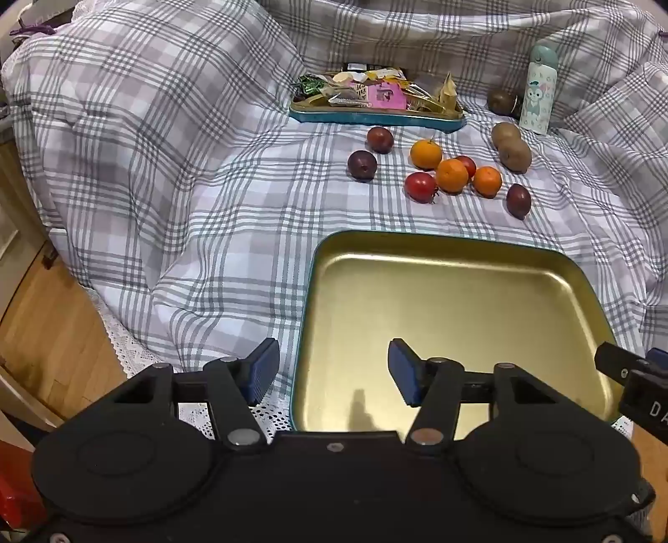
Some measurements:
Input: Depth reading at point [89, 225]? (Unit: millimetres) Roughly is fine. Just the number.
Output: 306
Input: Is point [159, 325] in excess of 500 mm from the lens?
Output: Nope.
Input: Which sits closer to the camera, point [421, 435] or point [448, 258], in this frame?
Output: point [421, 435]
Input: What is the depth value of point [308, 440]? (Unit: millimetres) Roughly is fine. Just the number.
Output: 60
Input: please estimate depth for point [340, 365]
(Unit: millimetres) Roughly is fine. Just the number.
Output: 253
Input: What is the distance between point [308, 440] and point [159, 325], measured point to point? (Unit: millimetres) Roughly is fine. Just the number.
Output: 346
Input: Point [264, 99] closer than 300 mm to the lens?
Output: Nope.
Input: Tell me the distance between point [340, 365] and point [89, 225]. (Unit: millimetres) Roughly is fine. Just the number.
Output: 353
